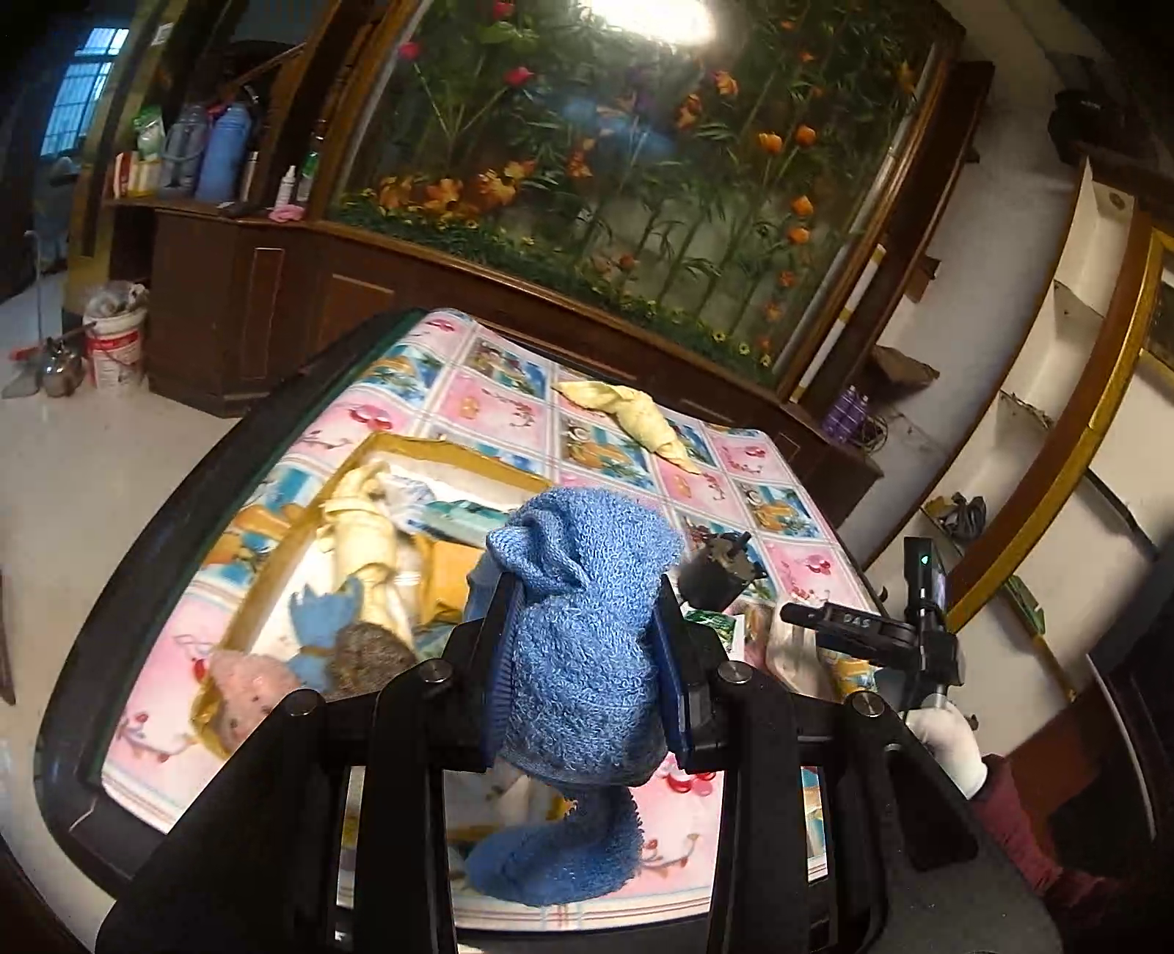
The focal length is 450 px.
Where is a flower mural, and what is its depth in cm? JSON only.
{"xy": [624, 184], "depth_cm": 119.1}
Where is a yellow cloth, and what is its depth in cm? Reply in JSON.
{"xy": [635, 415], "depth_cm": 63.5}
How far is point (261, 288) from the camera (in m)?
1.090
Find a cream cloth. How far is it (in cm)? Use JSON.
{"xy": [367, 529], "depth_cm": 25.6}
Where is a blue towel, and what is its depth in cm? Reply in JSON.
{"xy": [587, 646], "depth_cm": 9.5}
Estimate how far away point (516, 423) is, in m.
0.542
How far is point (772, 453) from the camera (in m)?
0.809
